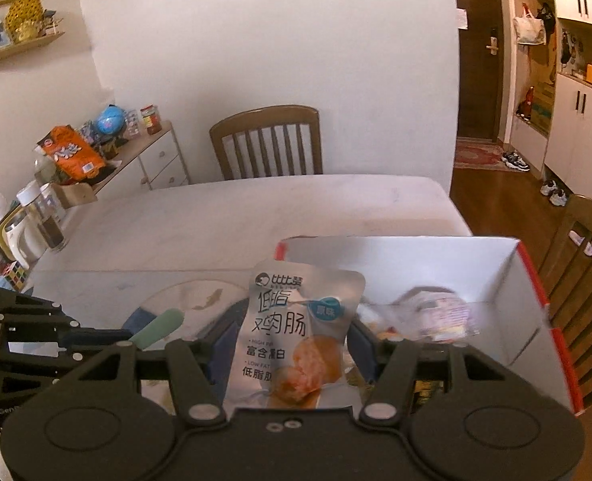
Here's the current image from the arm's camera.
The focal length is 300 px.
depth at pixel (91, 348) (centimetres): 14.8
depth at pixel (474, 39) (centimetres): 188.8
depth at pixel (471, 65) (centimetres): 204.4
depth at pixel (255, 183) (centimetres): 68.1
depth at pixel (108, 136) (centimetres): 113.8
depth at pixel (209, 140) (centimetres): 130.1
